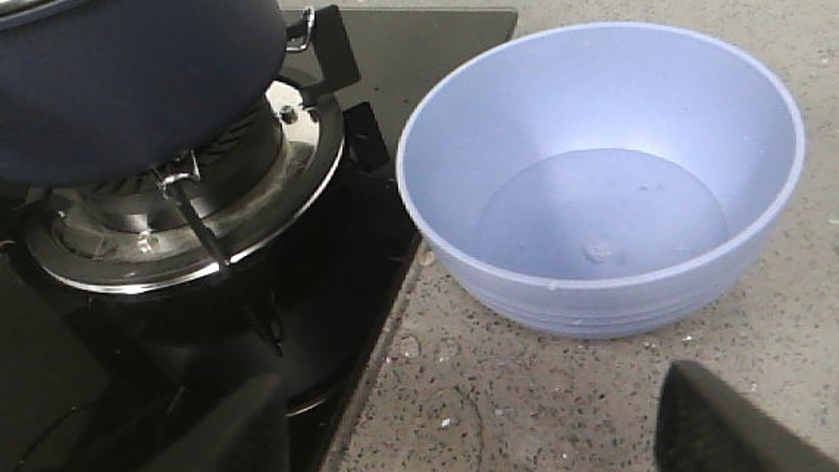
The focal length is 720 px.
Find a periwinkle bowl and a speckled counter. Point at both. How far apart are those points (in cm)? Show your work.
Periwinkle bowl: at (603, 168), depth ≈ 33.6 cm
Speckled counter: at (559, 446), depth ≈ 26.2 cm
Offset across the image ≈ 11.1 cm
Depth offset = 33.6 − 26.2 = 7.4 cm
Distance = √(offset across the image² + depth offset²) = √(11.1² + 7.4²) = 13.3 cm
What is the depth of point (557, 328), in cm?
24.8
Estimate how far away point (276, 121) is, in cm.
39.9
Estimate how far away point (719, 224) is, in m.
0.303
